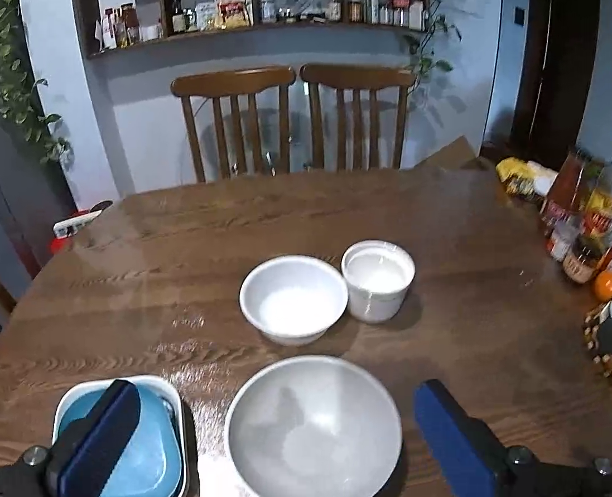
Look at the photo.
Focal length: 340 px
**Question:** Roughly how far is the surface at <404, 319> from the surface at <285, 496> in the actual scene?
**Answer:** The estimated distance from the surface at <285, 496> to the surface at <404, 319> is 24.7 centimetres.

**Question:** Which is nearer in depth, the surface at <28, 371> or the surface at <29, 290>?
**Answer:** In the depth comparison of the surface at <28, 371> and the surface at <29, 290>, the closer one is the surface at <28, 371>.

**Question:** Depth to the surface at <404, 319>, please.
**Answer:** The camera sees the surface at <404, 319> at a depth of 39.7 centimetres.

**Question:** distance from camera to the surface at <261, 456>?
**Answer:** As far as I can tell, the surface at <261, 456> is 25.4 centimetres from the camera.

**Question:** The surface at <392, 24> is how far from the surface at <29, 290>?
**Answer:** The surface at <392, 24> lies at a distance from the surface at <29, 290> of about 135.5 centimetres.

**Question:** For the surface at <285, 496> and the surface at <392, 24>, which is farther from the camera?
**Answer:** For the surface at <285, 496> versus the surface at <392, 24>, the deeper object is the surface at <392, 24>.

